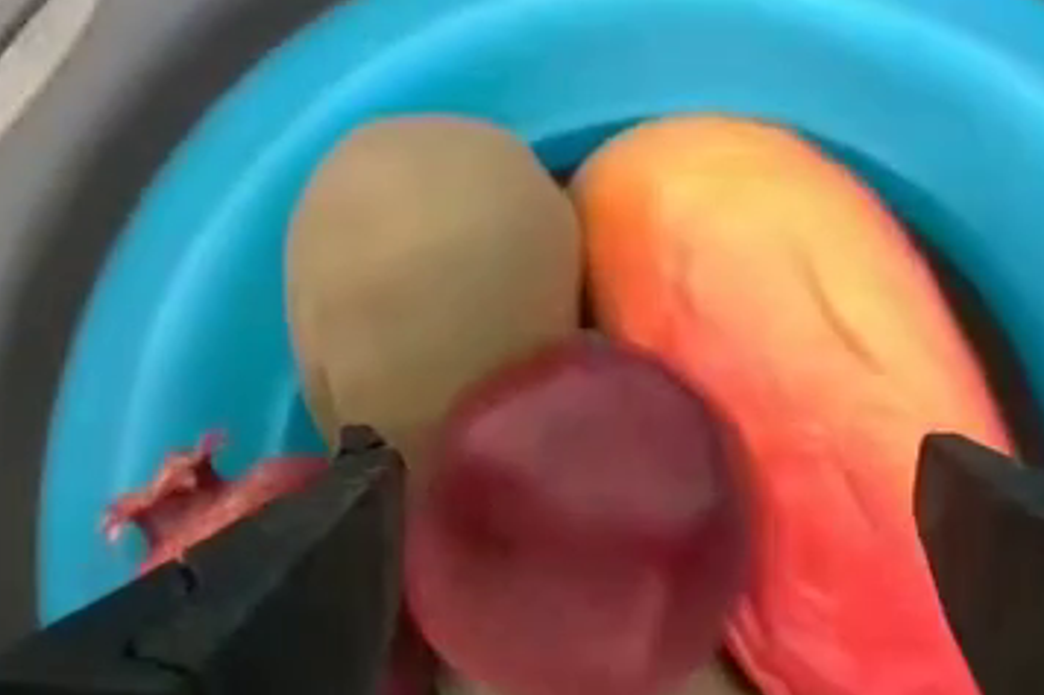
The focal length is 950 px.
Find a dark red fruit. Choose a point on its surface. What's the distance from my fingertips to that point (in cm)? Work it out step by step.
Where the fingertips would meet: pixel (658, 469), depth ≈ 11.0 cm
Dark red fruit: pixel (579, 511), depth ≈ 10.9 cm
Forward = object depth - fingertip depth = 10.9 - 11.0 = -0.1 cm
Right of the fingertips ≈ -0.9 cm
Down from the fingertips ≈ 0.5 cm
Straight-line distance = √(forward² + right² + down²) = √((-0.1)² + (-0.9)² + 0.5²) = 1.0 cm
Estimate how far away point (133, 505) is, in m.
0.143
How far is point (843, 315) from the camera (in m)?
0.140
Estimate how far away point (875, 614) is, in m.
0.130
